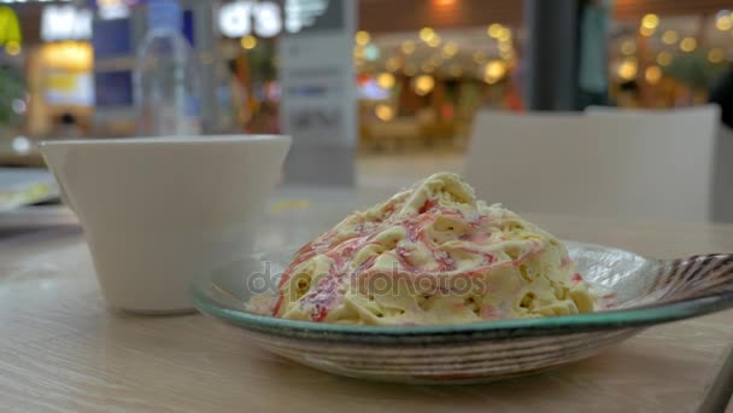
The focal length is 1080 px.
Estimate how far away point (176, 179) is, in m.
0.52
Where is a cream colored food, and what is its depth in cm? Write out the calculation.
Location: (430, 265)
Opposite edges: (283, 274), (570, 262)
Size in pixels = √((570 - 283)² + (274 - 262)²) = 287 px
Actual size ≈ 11.7 cm
Depth = focal length · actual size / size in pixels = 1080 · 11.7 / 287 = 44.0 cm
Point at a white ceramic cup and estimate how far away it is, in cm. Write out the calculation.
Location: (165, 208)
Opposite edges: (83, 225), (274, 184)
Size in pixels = √((274 - 83)² + (225 - 184)²) = 195 px
Actual size ≈ 9.6 cm
Depth = focal length · actual size / size in pixels = 1080 · 9.6 / 195 = 53.2 cm
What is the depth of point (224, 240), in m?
0.55
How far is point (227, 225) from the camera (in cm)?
54.5
